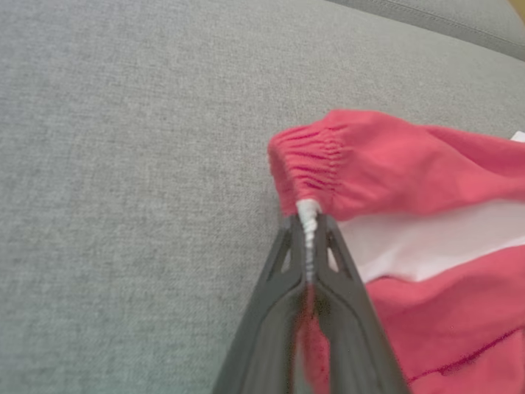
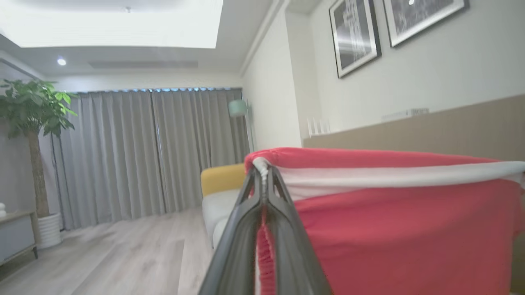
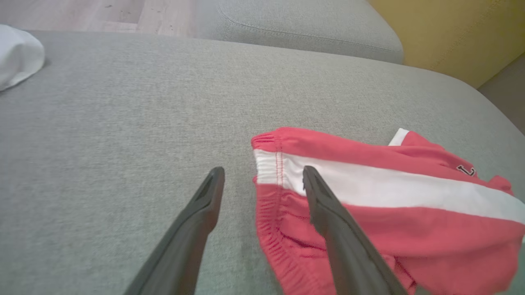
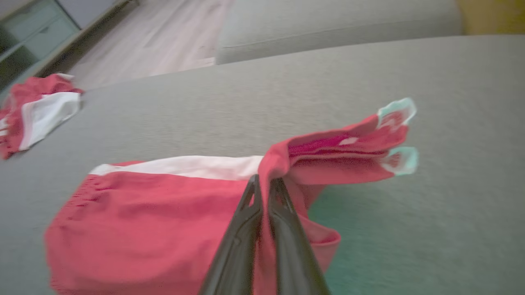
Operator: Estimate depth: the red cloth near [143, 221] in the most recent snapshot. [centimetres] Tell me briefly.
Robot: 16.7 cm from the camera.
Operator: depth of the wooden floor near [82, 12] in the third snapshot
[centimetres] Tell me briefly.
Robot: 84.9 cm or so.
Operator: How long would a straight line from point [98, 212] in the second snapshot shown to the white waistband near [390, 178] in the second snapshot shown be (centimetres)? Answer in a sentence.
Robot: It's about 406.6 cm.
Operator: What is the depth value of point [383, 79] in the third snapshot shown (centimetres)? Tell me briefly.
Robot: Roughly 32.3 cm from the viewpoint.
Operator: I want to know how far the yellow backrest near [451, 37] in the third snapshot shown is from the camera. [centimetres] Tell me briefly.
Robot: 50.2 cm or so.
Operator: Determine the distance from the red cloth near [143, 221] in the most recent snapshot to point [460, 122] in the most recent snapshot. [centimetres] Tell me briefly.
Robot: Around 30.0 cm, point to point.
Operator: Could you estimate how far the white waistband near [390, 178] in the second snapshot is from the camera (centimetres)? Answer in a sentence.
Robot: It's roughly 13.0 cm from the lens.
